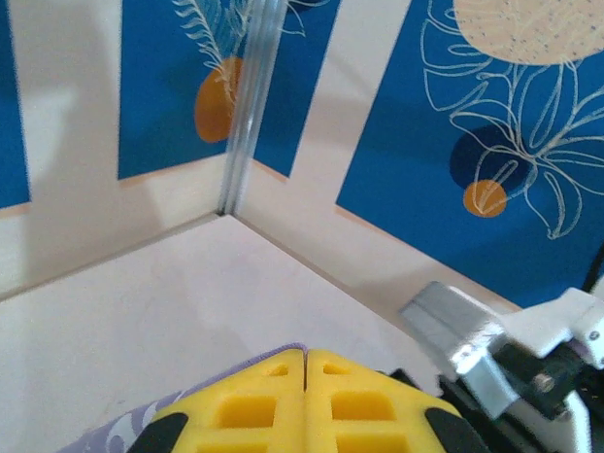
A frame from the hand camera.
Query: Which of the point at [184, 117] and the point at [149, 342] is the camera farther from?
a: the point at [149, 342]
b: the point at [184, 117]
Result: b
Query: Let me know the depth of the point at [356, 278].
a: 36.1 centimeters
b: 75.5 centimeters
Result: b
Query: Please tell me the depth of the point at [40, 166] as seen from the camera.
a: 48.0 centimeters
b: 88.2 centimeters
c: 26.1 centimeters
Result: a
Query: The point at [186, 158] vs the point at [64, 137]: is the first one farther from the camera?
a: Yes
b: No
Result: a
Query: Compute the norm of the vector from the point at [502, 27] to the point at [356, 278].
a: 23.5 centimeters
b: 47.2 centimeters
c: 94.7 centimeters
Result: b
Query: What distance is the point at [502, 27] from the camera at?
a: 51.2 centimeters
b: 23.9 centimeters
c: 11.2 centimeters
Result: a
